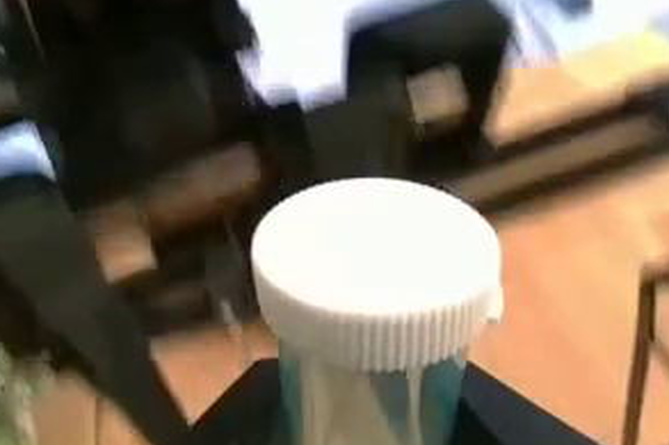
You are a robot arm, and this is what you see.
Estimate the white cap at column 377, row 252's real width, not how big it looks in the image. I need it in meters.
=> 0.026
